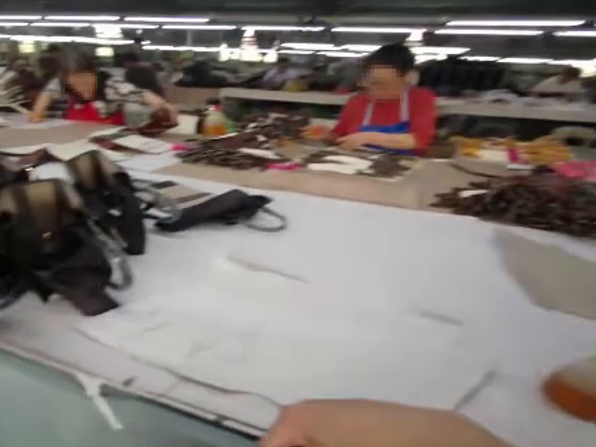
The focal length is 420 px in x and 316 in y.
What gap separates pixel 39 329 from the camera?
1.514ft

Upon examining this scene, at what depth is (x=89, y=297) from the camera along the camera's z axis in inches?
19.69

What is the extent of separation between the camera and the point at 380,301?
0.649 meters

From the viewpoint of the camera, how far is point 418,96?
6.296 ft

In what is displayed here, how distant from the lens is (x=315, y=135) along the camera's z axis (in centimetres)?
204.4

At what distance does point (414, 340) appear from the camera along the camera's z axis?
0.573 m

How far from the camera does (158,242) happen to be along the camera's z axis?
769mm

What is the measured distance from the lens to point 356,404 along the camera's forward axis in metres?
0.260

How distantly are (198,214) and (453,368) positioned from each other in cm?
57.7

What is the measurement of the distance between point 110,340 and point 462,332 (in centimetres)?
47.0

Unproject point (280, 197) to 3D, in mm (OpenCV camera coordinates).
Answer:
(-50, -82, 1045)

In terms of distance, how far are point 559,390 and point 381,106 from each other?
5.397 feet

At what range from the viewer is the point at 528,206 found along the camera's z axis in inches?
45.03

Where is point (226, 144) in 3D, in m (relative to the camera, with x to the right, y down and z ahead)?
(-0.248, -0.350, 1.429)

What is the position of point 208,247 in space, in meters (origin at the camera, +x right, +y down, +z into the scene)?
(-0.165, 0.058, 0.753)
